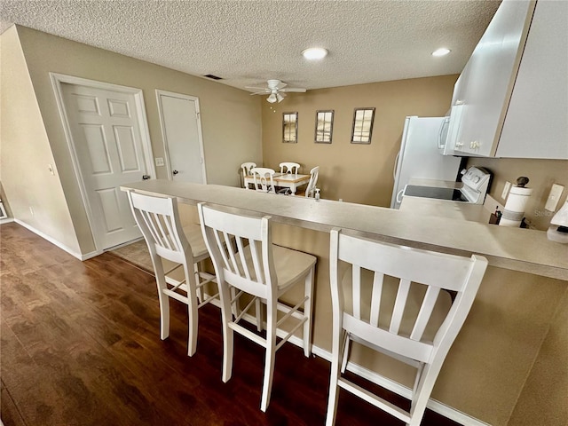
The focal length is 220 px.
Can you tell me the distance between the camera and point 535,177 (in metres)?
1.28

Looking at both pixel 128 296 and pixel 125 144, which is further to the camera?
pixel 125 144

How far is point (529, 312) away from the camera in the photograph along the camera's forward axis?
0.90 meters

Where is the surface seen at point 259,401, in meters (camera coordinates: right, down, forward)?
(-0.14, 1.07, 1.27)

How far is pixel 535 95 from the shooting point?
2.82ft

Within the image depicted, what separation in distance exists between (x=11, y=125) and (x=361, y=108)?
16.3 ft

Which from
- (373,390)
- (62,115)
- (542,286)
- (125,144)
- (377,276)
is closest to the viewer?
(377,276)

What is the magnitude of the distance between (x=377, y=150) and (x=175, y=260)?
12.6 ft

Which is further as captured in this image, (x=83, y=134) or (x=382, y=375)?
(x=83, y=134)

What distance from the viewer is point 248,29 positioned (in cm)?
207

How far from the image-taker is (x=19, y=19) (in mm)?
1929

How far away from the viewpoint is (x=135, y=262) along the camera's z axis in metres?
2.71

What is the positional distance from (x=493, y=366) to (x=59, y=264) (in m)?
3.92

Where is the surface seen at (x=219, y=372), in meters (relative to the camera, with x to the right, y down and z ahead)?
(-0.41, 1.02, 1.43)

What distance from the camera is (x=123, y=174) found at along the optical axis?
2.99 metres

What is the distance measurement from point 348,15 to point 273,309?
2.26 meters

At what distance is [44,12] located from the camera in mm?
1833

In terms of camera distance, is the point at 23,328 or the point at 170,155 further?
the point at 170,155

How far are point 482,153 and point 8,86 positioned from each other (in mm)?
4430

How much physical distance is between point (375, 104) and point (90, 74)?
4033 millimetres

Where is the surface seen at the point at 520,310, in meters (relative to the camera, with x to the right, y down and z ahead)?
(0.96, 0.39, 0.91)

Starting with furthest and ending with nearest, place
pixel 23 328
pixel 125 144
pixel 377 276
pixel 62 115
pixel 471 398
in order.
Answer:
1. pixel 125 144
2. pixel 62 115
3. pixel 23 328
4. pixel 471 398
5. pixel 377 276

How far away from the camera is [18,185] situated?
3.36m
